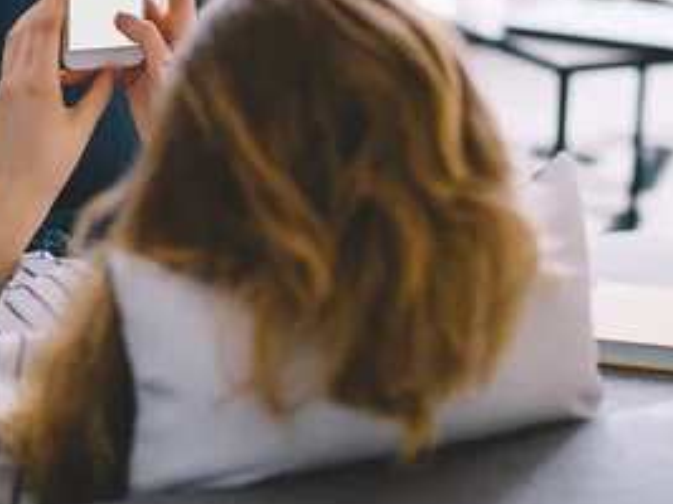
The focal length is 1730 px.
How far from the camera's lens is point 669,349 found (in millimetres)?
1419

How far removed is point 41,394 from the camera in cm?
91

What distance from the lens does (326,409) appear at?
2.84ft

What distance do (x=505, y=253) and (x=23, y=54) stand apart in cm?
55

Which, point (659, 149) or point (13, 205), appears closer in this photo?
point (13, 205)

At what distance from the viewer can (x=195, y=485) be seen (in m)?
0.87

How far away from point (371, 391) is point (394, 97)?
0.47 ft

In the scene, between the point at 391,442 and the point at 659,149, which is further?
the point at 659,149

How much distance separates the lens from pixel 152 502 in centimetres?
85

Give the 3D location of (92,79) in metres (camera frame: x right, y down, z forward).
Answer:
(-0.21, -0.15, 1.48)

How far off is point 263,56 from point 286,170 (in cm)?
6

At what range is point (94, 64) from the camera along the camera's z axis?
55.4 inches

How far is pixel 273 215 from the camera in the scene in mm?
818

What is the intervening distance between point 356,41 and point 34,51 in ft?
1.64

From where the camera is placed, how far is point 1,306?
1.15m

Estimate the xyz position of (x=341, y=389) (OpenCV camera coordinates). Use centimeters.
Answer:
(0, 7, 84)

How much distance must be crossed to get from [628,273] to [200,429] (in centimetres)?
90

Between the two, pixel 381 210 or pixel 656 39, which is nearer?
pixel 381 210

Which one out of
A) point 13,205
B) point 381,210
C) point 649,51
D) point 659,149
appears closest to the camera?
point 381,210

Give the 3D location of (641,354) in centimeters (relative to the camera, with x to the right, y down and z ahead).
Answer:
(25, 8, 142)

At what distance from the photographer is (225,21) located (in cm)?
85

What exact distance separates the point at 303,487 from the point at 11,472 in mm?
170

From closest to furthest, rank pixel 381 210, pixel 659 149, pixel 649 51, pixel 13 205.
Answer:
pixel 381 210, pixel 13 205, pixel 649 51, pixel 659 149
